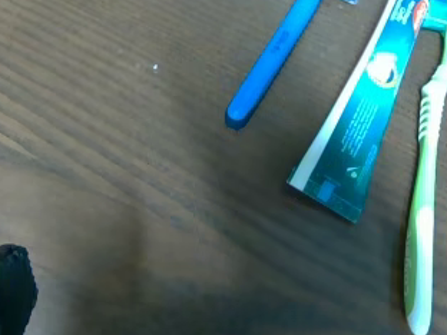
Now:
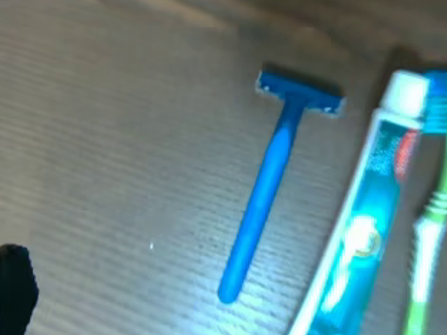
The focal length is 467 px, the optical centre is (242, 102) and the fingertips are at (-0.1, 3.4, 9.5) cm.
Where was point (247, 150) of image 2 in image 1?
[270, 10]
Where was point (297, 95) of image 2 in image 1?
out of view
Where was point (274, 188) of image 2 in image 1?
[304, 24]
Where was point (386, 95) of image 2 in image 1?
out of view
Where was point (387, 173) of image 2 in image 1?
[407, 24]
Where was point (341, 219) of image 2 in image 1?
[365, 54]
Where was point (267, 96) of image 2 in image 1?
out of view
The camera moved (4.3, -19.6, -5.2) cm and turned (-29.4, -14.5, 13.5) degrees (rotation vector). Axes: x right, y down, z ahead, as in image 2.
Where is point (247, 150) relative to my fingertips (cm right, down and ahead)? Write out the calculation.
Same point in image 1: (270, 10)
Lens distortion: small
With the camera's turn undone = (270, 10) rotated by (29.4, 14.5, -13.5) degrees = (356, -334)
Parallax in y = -334 - 150 = -484 px
Pixels from centre = -334 - 102 = -436 px
Depth = (focal length * move down - pixels from centre * move ahead) / parallax = (467 * (-19.6) - (-436) * (-5.2)) / (-484) = (-9153.2 - 2267.2) / (-484) = -11420.4 / (-484) = 23.6 cm
Right of the camera = (x - centre x) * depth / focal length = (247 - 242) * 23.6 / 467 = 0.3 cm
Down from the camera = (y - centre y) * depth / focal length = (150 - 102) * 23.6 / 467 = 2.4 cm
Offset = (right, down, depth) - fingertips = (0.3, 2.4, 23.6) - (-0.1, 3.4, 9.5) = (0.4, -1.0, 14.1) cm
If I closed now, would that point be between the fingertips? no
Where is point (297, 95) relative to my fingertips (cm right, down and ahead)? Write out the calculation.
Same point in image 1: out of view, so can't triangulate
Depth by eye: about 22.5 cm
Right of the camera = (x - centre x) * depth / focal length = (297 - 242) * 22.5 / 467 = 2.6 cm
Down from the camera = (y - centre y) * depth / focal length = (95 - 102) * 22.5 / 467 = -0.3 cm
Offset = (right, down, depth) - fingertips = (2.6, -0.3, 22.5) - (-0.1, 3.4, 9.5) = (2.7, -3.7, 13.0) cm
If I closed now, would that point be between the fingertips? no
